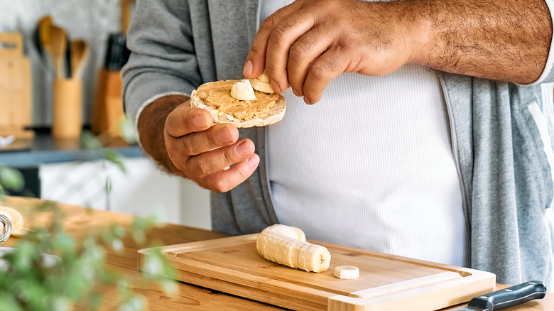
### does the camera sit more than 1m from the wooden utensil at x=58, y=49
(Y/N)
Y

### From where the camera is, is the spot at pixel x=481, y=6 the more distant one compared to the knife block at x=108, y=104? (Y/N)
N

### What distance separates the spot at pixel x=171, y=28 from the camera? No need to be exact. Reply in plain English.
The distance between the lens and the spot at pixel x=171, y=28 is 1.6m.

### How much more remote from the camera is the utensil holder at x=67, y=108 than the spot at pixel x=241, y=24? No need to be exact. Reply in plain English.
With the spot at pixel x=241, y=24 set to zero depth, the utensil holder at x=67, y=108 sits at 0.9m.

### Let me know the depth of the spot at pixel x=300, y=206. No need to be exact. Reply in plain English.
The camera is separated from the spot at pixel x=300, y=206 by 1.5m.

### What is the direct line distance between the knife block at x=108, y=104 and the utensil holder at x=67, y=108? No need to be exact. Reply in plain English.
The estimated distance from the utensil holder at x=67, y=108 to the knife block at x=108, y=104 is 0.1m.

